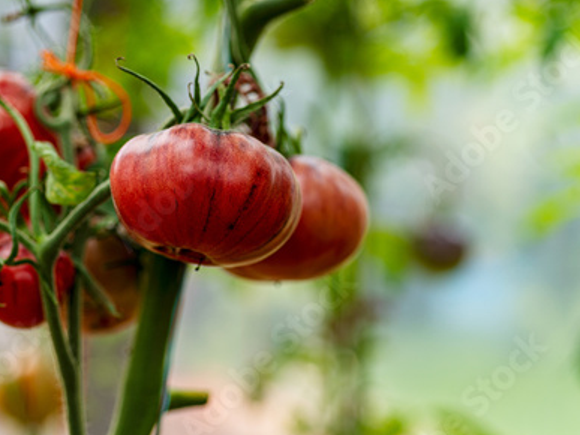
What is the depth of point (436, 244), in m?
1.402
